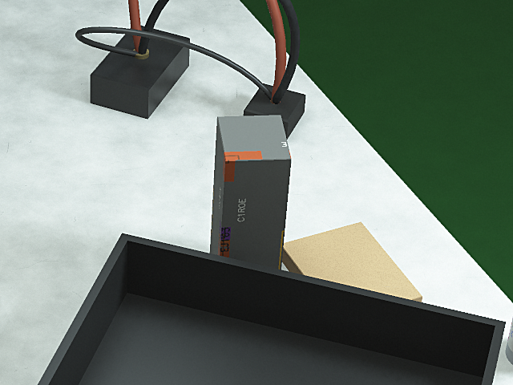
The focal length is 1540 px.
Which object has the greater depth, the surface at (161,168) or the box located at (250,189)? The surface at (161,168)
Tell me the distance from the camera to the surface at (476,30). About 3.54 metres
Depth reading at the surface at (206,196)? About 1.76 metres
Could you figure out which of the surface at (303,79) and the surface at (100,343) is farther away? The surface at (303,79)
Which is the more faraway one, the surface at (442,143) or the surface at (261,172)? The surface at (442,143)
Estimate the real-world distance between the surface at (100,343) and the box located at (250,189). About 0.22 metres
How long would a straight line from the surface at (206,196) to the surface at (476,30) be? About 1.90 metres
